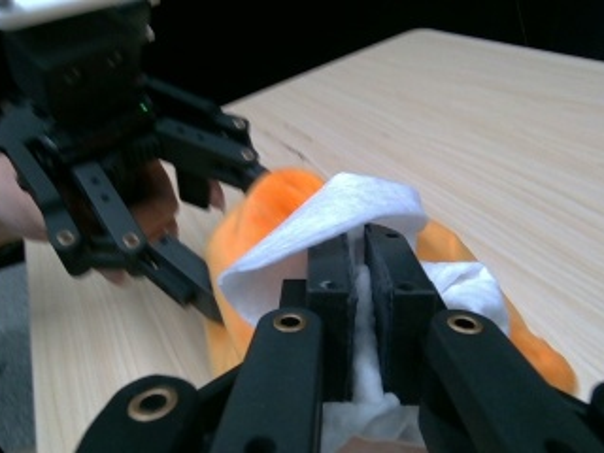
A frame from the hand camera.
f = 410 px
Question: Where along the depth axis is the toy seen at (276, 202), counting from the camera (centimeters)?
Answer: Around 16.0 cm.

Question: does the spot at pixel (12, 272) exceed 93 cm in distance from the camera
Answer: Yes.

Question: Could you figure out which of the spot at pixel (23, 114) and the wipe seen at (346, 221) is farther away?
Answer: The spot at pixel (23, 114).

